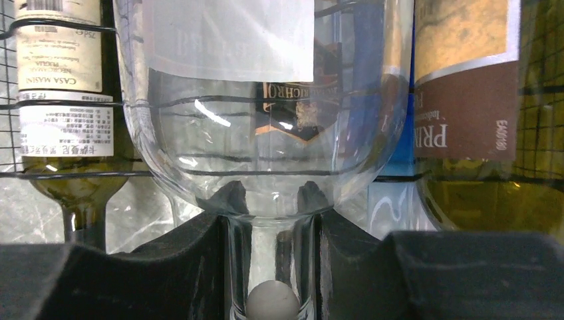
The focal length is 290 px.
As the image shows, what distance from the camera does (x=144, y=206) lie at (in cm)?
28.4

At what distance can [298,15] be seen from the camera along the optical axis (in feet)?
0.29

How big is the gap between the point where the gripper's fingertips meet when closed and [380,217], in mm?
137

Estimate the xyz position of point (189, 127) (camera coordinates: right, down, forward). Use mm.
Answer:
(-32, -10, 95)

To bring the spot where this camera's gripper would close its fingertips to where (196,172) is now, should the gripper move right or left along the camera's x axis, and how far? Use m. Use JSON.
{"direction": "left", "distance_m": 0.025}

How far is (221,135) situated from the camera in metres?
0.09

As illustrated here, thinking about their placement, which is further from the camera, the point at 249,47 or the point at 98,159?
the point at 98,159

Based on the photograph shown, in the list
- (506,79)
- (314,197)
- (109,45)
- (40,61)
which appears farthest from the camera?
(109,45)

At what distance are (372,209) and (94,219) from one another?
9.18 inches

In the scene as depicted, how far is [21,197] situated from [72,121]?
17.8 centimetres

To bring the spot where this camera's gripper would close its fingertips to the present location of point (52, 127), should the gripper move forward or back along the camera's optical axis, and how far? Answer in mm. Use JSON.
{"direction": "forward", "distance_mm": 49}

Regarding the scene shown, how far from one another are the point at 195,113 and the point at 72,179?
0.602 ft

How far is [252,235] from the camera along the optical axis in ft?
0.35

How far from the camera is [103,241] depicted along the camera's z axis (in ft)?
0.80

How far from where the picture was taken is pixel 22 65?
19.8 cm

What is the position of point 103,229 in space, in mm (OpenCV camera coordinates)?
(-156, 59, 242)

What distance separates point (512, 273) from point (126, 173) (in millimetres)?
263

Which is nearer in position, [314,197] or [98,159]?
[314,197]

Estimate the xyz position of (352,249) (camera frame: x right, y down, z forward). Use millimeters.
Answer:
(16, 22, 70)

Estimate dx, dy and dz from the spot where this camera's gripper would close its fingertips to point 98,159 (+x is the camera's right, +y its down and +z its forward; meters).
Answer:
(-0.137, -0.018, 0.068)

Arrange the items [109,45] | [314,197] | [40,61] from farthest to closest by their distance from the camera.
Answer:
[109,45] → [40,61] → [314,197]

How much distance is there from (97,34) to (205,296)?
0.709ft

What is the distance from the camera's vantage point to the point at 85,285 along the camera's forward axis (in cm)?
3.8

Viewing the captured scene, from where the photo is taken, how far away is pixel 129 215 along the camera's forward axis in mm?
287

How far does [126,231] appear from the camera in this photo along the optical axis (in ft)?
0.95

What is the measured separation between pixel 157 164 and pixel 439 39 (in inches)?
4.09

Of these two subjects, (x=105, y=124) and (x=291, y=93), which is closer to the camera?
(x=291, y=93)
